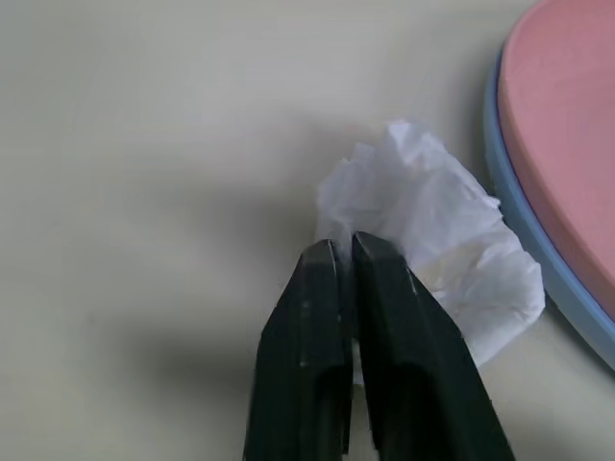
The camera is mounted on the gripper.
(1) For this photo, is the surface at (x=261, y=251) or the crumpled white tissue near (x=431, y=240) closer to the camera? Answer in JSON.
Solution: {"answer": "crumpled white tissue near (x=431, y=240)"}
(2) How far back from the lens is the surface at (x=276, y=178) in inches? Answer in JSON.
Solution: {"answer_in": 5.1}
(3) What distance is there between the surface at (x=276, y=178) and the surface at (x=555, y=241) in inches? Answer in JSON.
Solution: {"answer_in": 3.4}
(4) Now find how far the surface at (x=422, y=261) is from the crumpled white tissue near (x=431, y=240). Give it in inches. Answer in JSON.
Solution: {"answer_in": 0.2}
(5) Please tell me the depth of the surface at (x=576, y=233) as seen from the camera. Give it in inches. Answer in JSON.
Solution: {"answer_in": 3.8}
